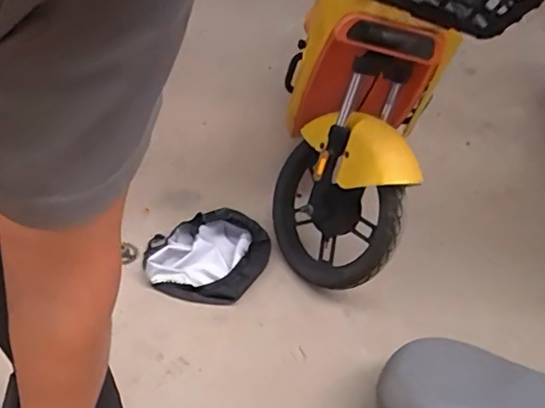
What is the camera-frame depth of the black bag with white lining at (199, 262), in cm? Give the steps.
Edge pixels: (142, 256), (270, 256)
Actual size parallel to the image plane: about 33.8 cm
Apparent size = 270 - 142 = 128 px
Focal length: about 540 px
Distance from the camera = focal length * actual size / apparent size = 540 * 33.8 / 128 = 142.6 cm
